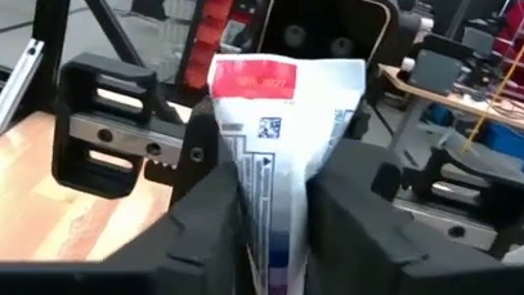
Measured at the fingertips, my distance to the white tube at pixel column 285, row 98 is 0.027 m.
